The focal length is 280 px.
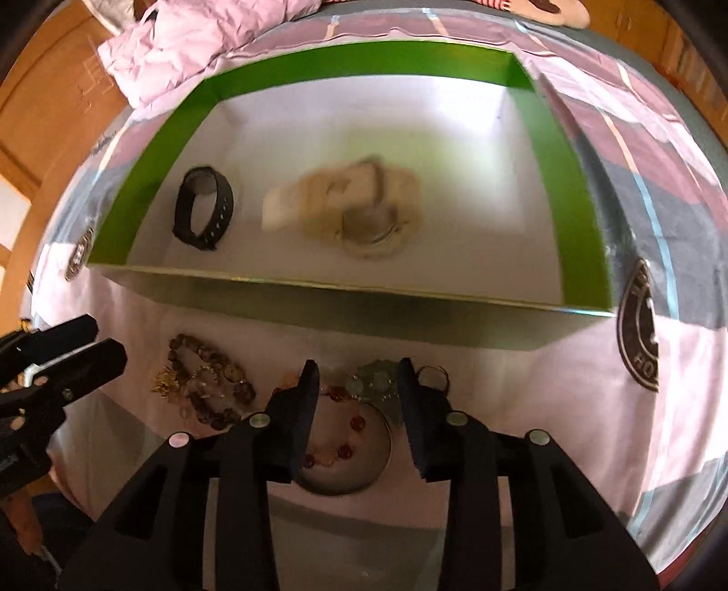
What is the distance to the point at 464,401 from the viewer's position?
13.0 cm

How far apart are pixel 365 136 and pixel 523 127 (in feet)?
0.41

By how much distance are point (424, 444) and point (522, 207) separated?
0.522 feet

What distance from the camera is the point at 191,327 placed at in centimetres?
16.8

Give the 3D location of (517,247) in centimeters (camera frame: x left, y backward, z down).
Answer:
(-9.6, -15.0, -3.0)

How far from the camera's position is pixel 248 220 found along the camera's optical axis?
0.19m

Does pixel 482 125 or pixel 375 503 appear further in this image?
pixel 482 125

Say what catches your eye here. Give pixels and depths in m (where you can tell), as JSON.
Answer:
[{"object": "amber bracelet", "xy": [346, 437]}, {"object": "silver bangle", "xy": [364, 455]}, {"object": "green box", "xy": [583, 218], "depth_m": 0.084}, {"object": "pale watch", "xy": [346, 214]}]

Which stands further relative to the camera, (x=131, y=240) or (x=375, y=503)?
(x=131, y=240)

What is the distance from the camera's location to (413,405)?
91mm

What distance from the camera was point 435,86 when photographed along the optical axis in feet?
0.58

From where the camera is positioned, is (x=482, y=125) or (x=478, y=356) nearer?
(x=478, y=356)

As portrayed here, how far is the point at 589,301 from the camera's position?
0.08 metres

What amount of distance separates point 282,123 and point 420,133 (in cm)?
13.2

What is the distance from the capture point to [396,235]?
5.89 inches

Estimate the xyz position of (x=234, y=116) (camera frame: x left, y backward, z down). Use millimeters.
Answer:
(129, -226, -188)

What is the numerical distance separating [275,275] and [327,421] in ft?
0.30

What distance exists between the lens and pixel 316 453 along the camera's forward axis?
0.430 ft
